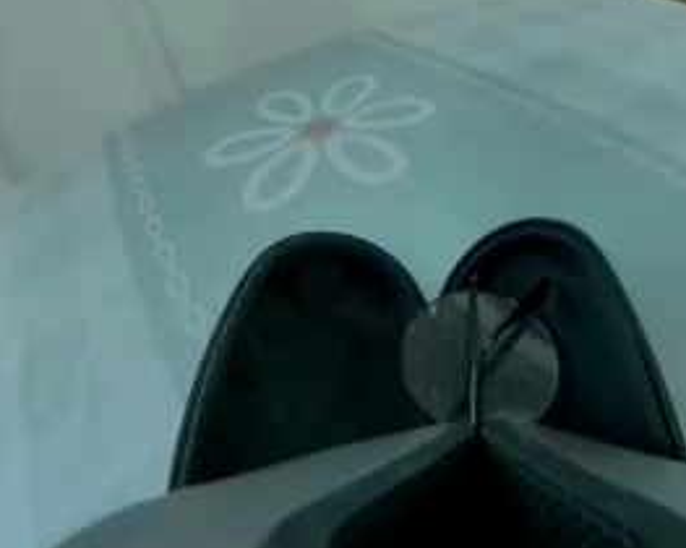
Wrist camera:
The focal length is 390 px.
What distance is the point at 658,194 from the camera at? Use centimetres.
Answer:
The point at 658,194 sits about 16.2 cm away.
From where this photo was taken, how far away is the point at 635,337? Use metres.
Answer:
Roughly 0.084 m.
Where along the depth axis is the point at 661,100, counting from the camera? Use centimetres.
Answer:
The depth is 21.1 cm.
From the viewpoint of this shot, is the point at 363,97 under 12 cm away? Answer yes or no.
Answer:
no
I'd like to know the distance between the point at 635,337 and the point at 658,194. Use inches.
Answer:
approx 5.3 in
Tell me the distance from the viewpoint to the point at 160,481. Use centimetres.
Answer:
The depth is 14.6 cm.
